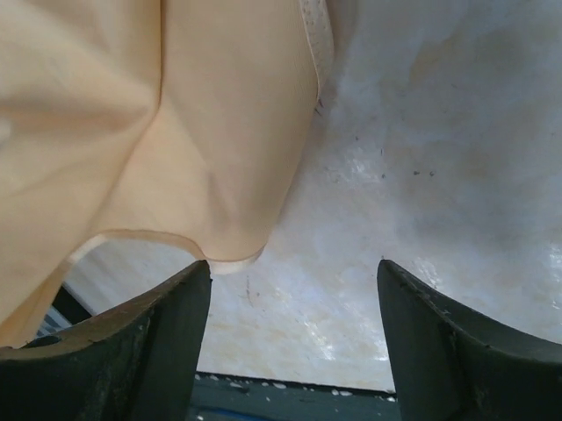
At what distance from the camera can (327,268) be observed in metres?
0.192

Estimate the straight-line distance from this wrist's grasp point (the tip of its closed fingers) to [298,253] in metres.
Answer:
0.047

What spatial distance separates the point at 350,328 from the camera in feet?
0.697

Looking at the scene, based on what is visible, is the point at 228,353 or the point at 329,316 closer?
the point at 329,316

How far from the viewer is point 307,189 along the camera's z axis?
165mm

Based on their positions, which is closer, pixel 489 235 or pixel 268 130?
pixel 489 235

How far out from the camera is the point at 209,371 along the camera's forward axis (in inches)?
14.68

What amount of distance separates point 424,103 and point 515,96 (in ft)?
0.084

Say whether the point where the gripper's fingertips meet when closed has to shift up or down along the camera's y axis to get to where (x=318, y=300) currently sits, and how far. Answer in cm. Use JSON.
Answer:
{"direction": "down", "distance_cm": 2.9}

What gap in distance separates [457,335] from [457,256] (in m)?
0.080

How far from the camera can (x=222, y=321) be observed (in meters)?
0.288

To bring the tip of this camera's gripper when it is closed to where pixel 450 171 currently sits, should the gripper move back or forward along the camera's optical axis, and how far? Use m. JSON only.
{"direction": "back", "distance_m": 0.022}

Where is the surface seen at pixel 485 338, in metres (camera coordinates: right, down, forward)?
(0.040, 0.025, 0.072)

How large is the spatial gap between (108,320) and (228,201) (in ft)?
0.370

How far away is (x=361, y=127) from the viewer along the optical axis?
0.441 feet

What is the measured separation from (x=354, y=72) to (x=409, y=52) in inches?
0.75

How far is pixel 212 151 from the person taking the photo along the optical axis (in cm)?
18.1

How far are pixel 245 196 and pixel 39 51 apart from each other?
10.8 centimetres

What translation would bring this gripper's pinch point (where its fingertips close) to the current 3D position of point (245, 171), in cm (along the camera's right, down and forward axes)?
(-2.1, -4.0, 2.9)

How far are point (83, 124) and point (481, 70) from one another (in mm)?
165

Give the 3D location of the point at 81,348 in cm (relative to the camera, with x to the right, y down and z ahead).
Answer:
(-3.4, 2.4, 6.7)

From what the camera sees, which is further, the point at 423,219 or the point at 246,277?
the point at 246,277

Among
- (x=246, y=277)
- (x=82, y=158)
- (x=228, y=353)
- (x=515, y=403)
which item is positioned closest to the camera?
(x=515, y=403)

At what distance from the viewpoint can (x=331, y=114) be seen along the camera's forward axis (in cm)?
13.7

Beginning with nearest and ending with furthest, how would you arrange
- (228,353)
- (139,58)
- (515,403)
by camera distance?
(515,403)
(139,58)
(228,353)

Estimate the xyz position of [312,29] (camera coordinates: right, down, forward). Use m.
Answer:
(0.010, -0.058, 0.122)

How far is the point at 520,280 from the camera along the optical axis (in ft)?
0.456
